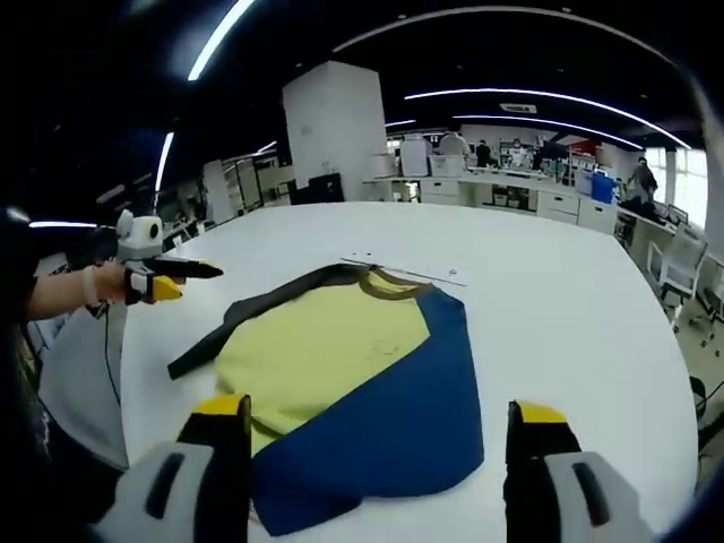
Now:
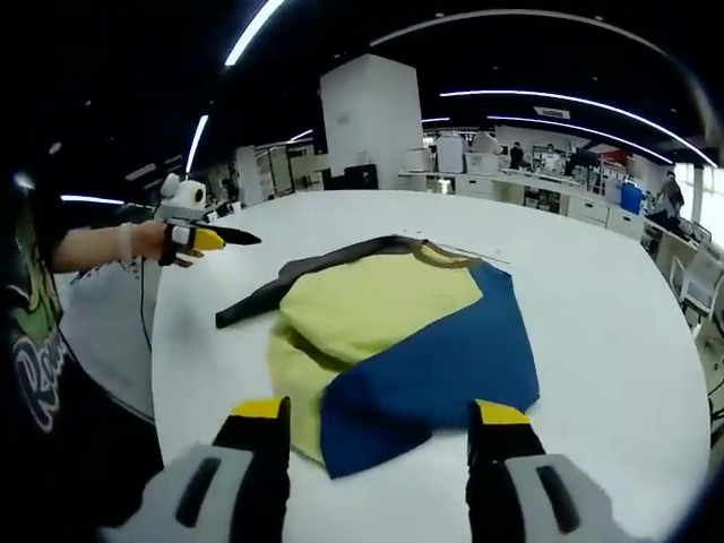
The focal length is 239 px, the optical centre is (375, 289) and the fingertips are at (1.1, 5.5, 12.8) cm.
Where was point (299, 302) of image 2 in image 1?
[232, 359]
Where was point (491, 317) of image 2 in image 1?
[438, 361]
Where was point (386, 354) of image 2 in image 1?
[319, 419]
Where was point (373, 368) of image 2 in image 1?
[305, 437]
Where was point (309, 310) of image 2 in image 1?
[241, 369]
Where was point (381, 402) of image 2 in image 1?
[311, 477]
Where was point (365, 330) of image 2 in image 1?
[298, 391]
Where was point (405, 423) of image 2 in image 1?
[336, 498]
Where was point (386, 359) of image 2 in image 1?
[319, 424]
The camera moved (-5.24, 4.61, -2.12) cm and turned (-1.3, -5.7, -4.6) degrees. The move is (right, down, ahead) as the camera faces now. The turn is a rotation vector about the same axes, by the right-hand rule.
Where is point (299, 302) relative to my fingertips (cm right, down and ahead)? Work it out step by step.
In image 1: (232, 359)
Lens distortion: too large to triangulate
Depth ≈ 25.6 cm
Right of the camera ≈ -8.5 cm
Down from the camera ≈ 1.5 cm
Offset = (right, down, depth) − fingertips = (-8.5, 1.5, 25.6) − (1.1, 5.5, 12.8) = (-9.6, -4.0, 12.8) cm
Would closing now pinch that exact spot? no
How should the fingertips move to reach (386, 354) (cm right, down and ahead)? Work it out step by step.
In image 1: (319, 419)
Lens distortion: too large to triangulate
Depth ≈ 17.5 cm
Right of the camera = (x − centre x) × depth ÷ focal length = (386 − 375) × 17.5 ÷ 239 = 0.8 cm
Down from the camera = (y − centre y) × depth ÷ focal length = (354 − 289) × 17.5 ÷ 239 = 4.8 cm
Offset = (right, down, depth) − fingertips = (0.8, 4.8, 17.5) − (1.1, 5.5, 12.8) = (-0.3, -0.7, 4.7) cm
Would closing now pinch that exact spot? no
